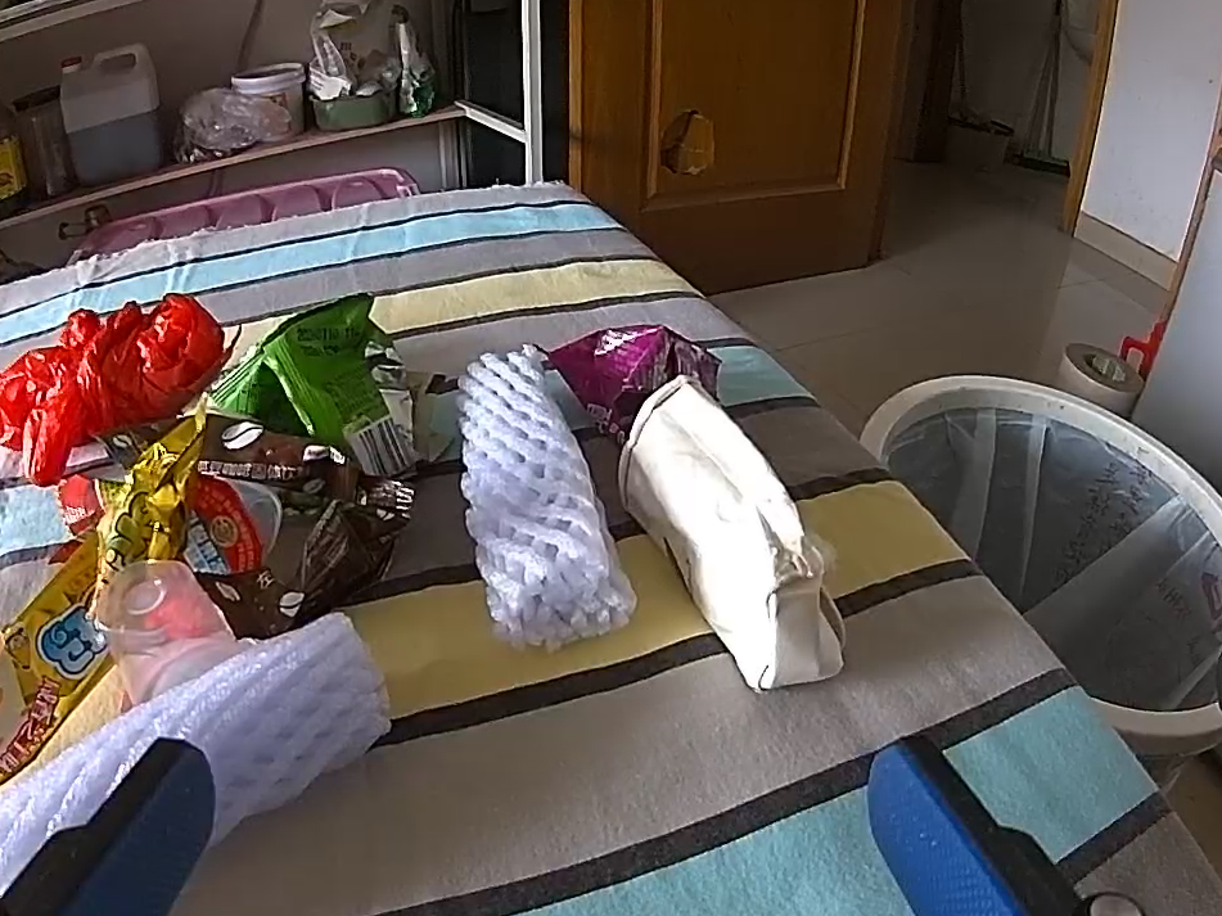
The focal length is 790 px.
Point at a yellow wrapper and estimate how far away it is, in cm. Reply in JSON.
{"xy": [25, 699], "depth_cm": 16.7}
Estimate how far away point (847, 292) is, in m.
1.56
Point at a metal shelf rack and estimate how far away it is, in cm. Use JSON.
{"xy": [166, 57], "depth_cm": 108.2}
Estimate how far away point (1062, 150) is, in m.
2.78
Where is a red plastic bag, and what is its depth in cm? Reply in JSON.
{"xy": [102, 378], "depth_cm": 26.6}
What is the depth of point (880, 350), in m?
1.38
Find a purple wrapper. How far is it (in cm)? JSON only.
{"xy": [628, 365], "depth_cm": 26.5}
